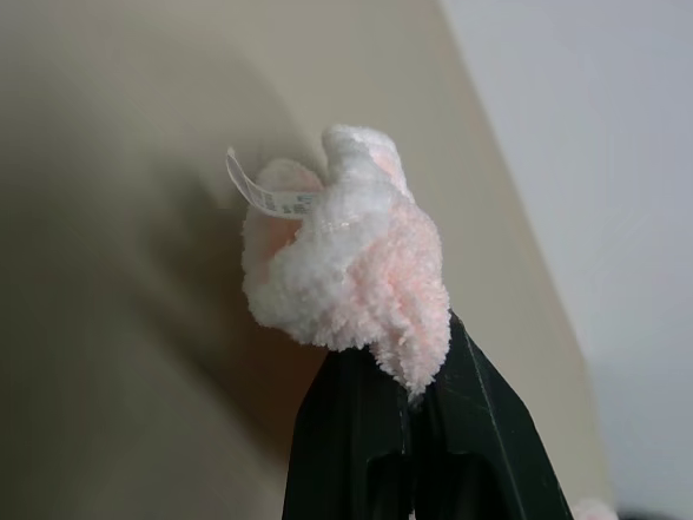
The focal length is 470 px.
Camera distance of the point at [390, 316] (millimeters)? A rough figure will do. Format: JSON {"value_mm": 64}
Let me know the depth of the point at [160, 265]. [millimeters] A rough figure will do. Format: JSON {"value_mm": 97}
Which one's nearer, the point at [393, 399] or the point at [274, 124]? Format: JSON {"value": "point at [393, 399]"}
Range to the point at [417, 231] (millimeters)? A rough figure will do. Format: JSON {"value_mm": 69}
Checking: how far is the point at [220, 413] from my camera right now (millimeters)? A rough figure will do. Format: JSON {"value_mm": 89}
